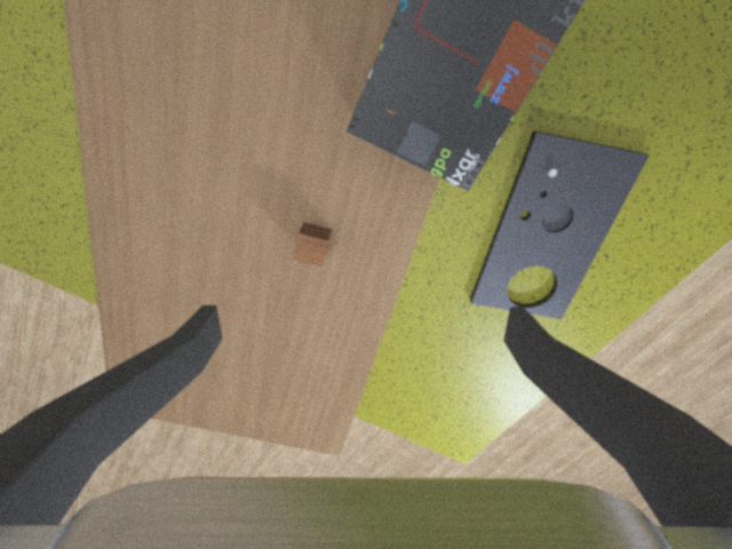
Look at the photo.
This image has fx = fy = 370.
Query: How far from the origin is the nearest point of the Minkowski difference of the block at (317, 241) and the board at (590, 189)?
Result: 0.156 metres.
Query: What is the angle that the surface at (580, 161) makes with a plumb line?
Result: 90°.
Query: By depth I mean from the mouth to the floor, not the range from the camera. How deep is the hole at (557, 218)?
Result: 0.005 metres.
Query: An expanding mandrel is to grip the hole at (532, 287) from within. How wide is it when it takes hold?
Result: 0.050 metres.
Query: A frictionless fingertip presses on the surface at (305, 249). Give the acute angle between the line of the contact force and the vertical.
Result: 0°.
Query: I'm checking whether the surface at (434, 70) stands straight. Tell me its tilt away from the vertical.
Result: 90°.
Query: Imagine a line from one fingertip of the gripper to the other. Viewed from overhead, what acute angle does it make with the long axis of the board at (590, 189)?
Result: 80°.
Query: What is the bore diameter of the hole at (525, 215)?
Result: 0.010 metres.
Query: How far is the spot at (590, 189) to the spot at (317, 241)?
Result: 0.248 metres.
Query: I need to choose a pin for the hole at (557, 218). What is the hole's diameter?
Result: 0.028 metres.
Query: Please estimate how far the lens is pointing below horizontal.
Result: 61°.
